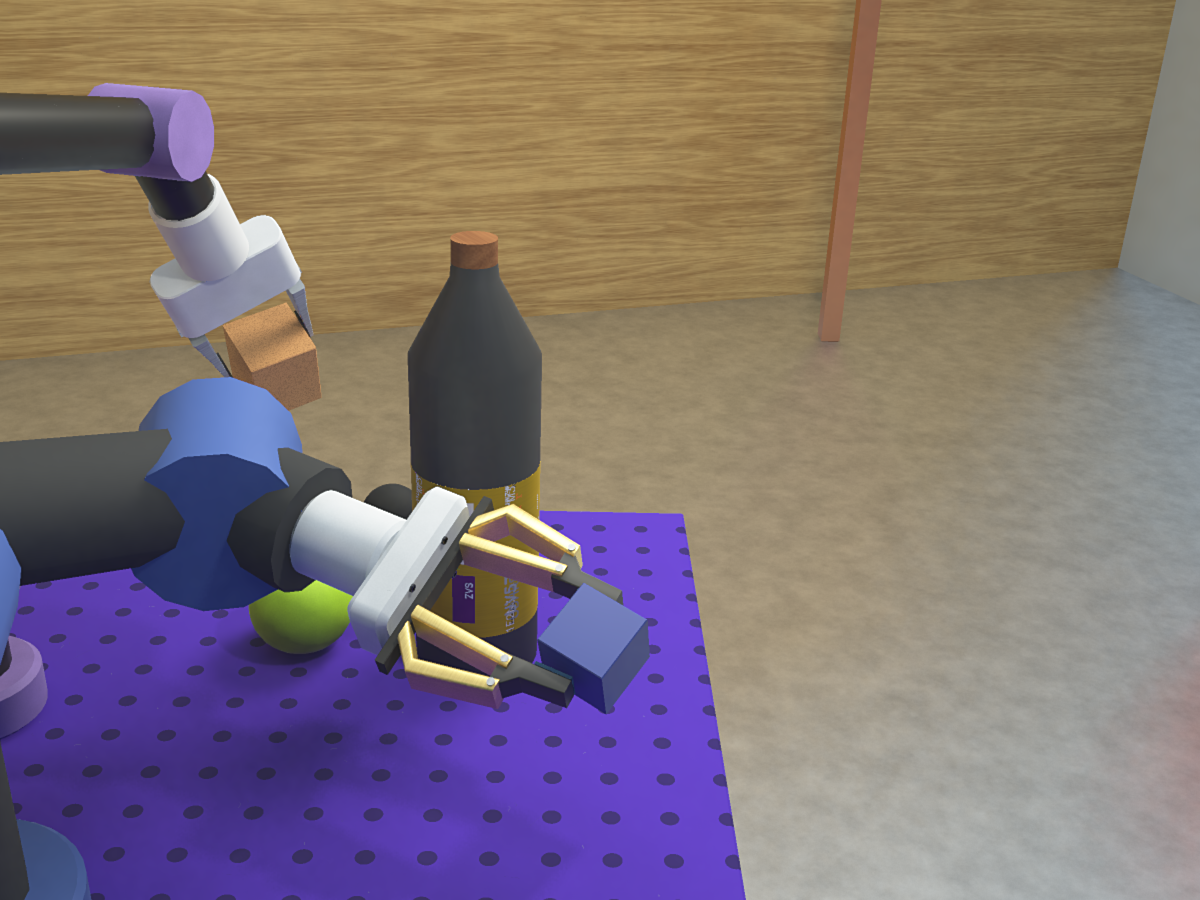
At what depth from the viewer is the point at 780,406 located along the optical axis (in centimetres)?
325.4

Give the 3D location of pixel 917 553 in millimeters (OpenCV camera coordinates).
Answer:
(640, 209, 2612)

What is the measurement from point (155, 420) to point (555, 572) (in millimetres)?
260

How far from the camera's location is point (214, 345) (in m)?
3.487

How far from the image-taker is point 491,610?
2.908 feet

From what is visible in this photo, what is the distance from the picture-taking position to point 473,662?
70.1 centimetres

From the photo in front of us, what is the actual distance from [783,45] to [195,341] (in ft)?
9.525

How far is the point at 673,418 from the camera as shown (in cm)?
316.5

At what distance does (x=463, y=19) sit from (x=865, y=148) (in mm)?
1295

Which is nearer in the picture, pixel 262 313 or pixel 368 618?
pixel 368 618

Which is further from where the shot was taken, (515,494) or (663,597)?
(663,597)

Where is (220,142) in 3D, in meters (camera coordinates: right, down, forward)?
(-0.964, -0.781, 3.290)

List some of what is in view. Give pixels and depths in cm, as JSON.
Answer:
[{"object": "cube", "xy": [596, 646], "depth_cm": 67.3}, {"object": "bottle", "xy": [478, 436], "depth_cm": 82.7}]

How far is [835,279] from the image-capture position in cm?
359.6

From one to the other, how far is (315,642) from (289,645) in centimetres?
1.8

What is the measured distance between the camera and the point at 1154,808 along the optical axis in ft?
6.385

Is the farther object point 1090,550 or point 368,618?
point 1090,550

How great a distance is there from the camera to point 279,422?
791 millimetres
